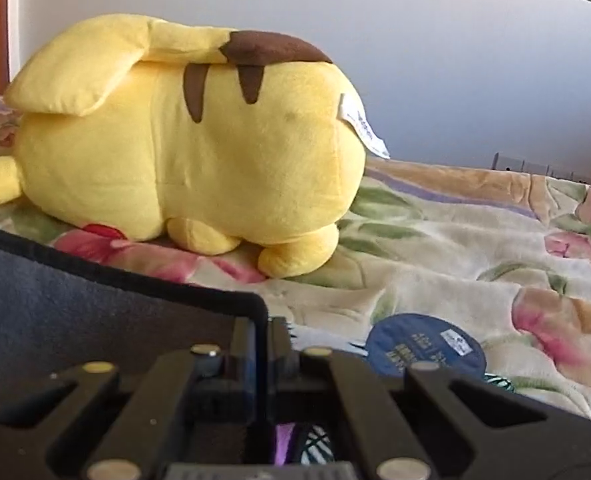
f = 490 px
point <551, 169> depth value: 130.1cm
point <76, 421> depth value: 6.7cm
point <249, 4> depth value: 131.0cm
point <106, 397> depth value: 7.7cm
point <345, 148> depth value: 41.9cm
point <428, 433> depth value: 7.4cm
